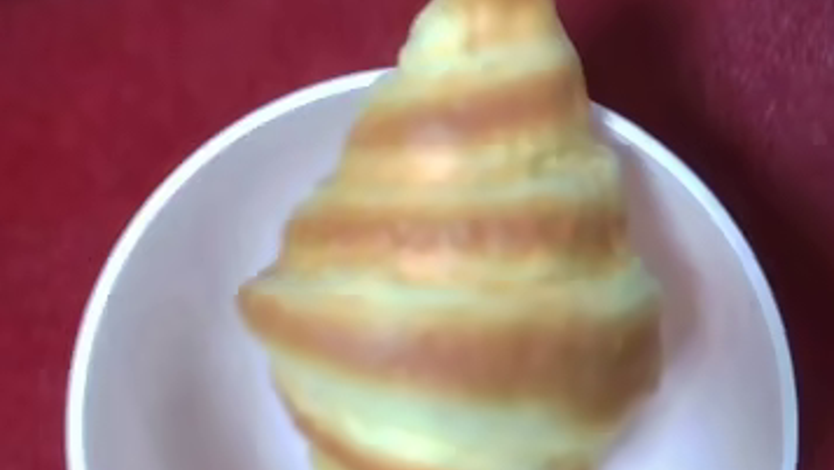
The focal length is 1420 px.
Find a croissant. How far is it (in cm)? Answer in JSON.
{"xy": [456, 307], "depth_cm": 26.1}
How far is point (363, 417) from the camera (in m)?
0.27
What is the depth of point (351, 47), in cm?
36.3
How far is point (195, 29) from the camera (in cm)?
36.4
